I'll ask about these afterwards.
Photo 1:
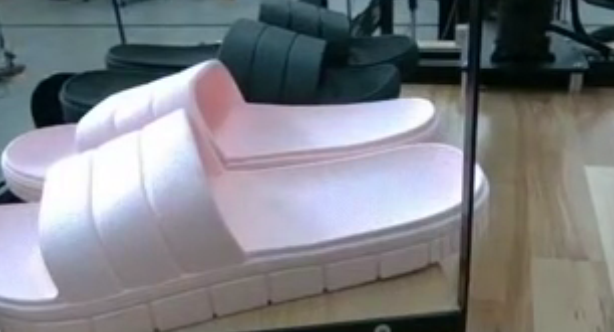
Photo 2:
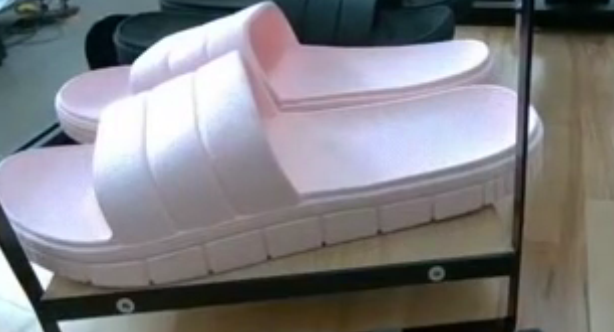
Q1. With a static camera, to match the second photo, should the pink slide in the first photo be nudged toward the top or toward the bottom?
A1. toward the top

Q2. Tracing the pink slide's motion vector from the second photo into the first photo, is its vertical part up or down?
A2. down

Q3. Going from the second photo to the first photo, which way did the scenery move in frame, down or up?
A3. down

